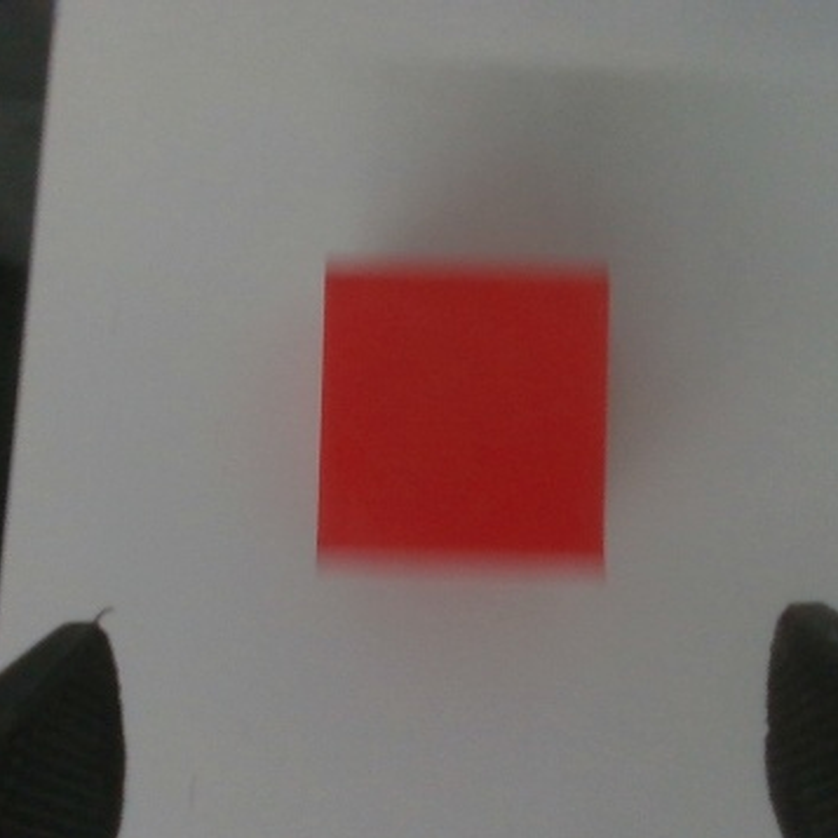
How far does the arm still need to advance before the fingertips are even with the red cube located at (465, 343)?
7.7 centimeters
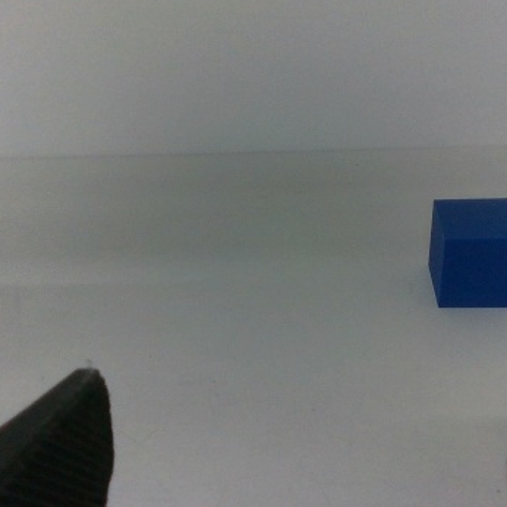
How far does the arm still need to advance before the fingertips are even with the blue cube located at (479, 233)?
26.8 centimeters
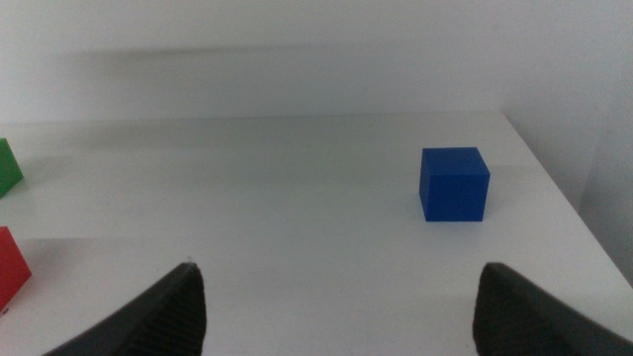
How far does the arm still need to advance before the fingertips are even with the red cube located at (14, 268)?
20.5 centimeters
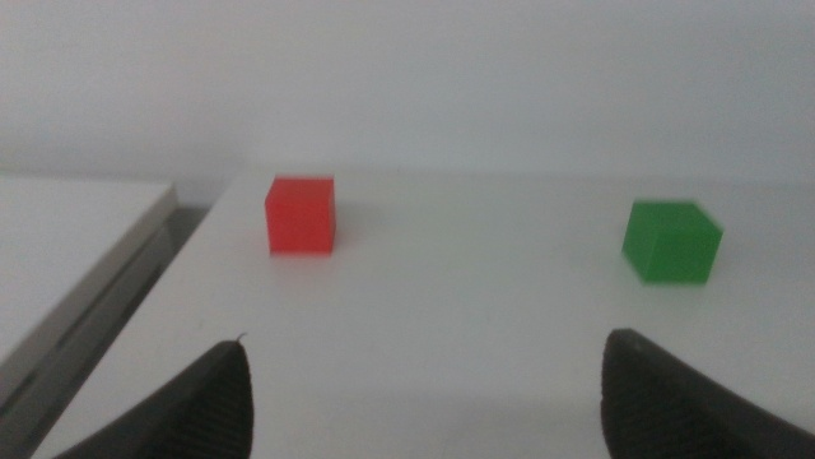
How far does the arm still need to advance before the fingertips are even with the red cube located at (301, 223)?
34.7 centimeters
